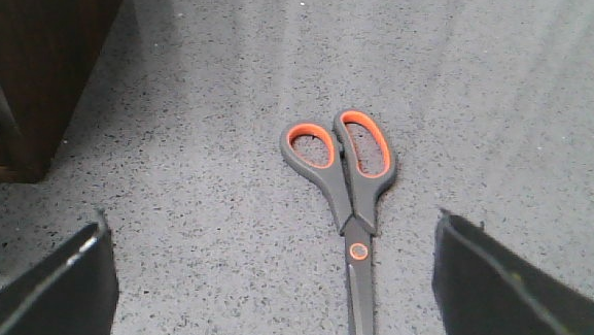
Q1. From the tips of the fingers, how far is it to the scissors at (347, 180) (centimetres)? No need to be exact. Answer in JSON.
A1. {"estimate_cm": 22}

